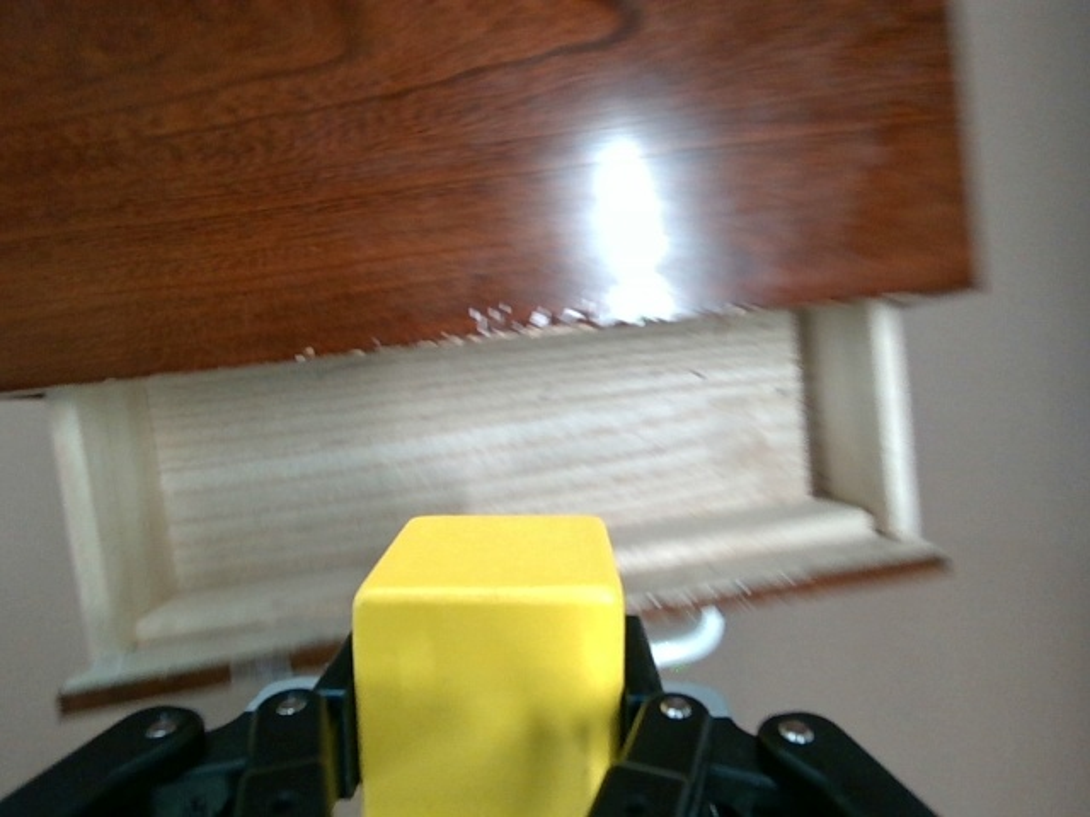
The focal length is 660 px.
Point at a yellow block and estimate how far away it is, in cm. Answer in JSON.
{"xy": [489, 617], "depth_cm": 12.1}
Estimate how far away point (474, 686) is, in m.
0.12
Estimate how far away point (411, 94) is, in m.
0.21
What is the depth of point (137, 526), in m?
0.26
